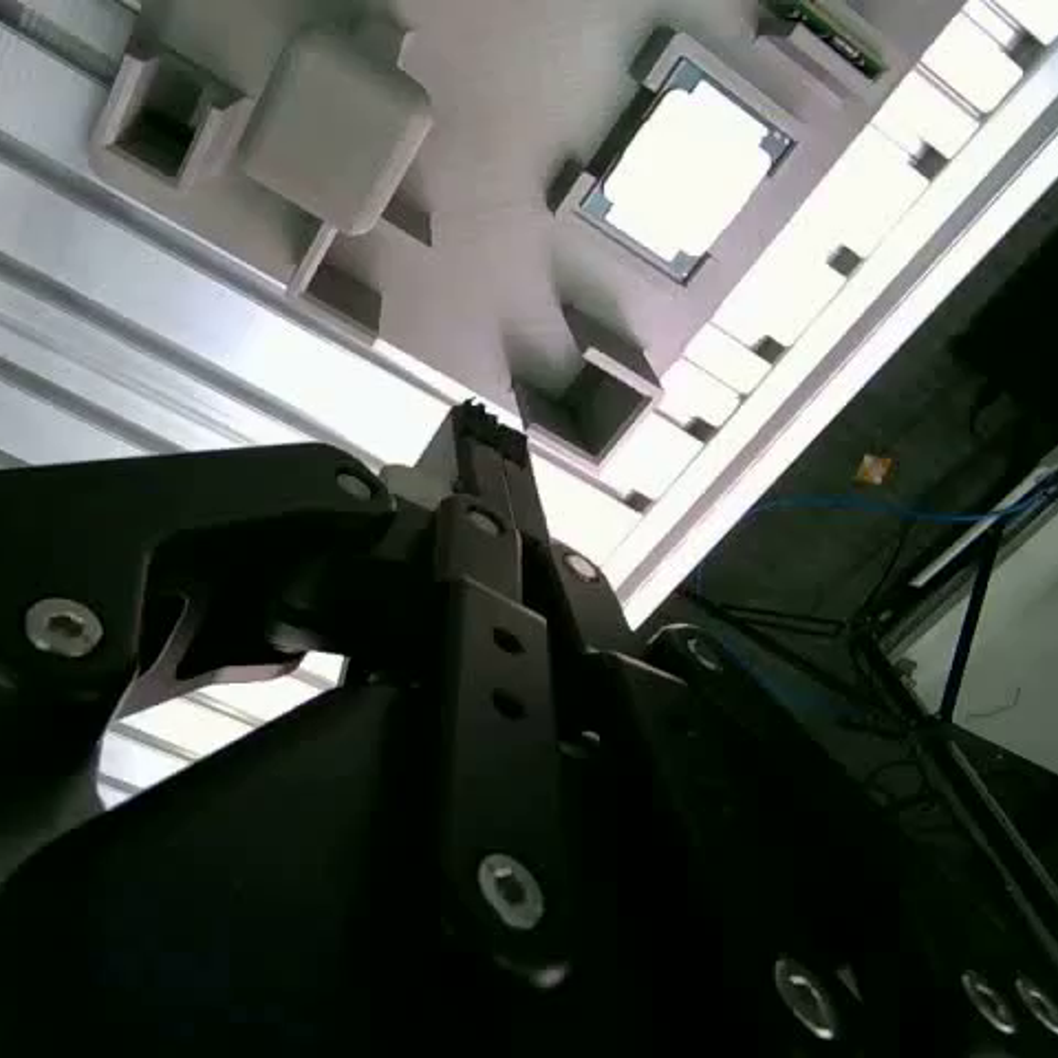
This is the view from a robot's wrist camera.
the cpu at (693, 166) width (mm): 44
